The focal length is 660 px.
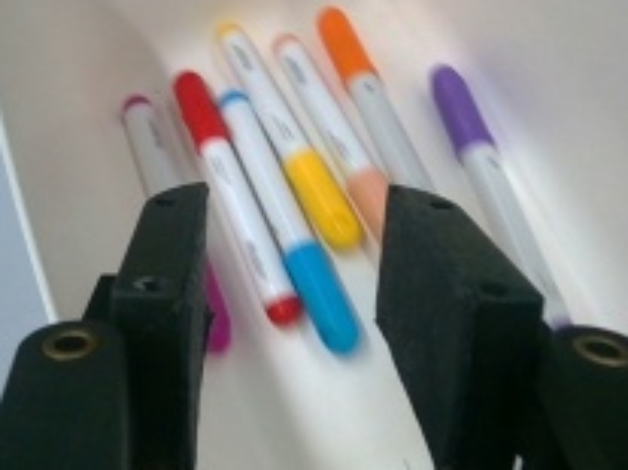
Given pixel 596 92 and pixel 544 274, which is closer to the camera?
pixel 596 92

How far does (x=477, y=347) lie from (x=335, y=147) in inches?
8.76

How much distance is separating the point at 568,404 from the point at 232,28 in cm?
28.6

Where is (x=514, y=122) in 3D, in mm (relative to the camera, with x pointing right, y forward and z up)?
(85, 293, 49)

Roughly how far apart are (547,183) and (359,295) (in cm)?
9.0

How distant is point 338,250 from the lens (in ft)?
0.904

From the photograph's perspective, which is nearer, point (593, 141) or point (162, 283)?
point (162, 283)

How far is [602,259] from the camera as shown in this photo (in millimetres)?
268

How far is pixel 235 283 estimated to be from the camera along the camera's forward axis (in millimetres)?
274

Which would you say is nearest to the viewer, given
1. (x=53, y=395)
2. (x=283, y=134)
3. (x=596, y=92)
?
(x=53, y=395)

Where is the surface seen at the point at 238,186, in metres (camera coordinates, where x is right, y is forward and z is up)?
(-0.033, 0.279, 0.021)

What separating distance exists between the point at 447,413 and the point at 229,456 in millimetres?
170

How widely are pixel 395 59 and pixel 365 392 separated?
157 mm

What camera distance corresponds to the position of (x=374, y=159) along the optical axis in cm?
29.5

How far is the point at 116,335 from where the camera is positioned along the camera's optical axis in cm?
6.9

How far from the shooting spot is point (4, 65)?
16.8 centimetres

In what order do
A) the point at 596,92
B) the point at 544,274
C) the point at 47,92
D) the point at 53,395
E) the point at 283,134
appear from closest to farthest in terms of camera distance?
the point at 53,395 → the point at 47,92 → the point at 596,92 → the point at 544,274 → the point at 283,134

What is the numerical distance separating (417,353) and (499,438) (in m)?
0.015

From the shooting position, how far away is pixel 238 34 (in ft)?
1.045

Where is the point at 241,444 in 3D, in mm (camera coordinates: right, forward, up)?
(-27, 244, -76)

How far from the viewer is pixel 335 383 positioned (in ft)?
0.859

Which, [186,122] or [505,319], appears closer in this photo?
[505,319]

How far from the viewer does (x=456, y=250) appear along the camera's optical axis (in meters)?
0.087
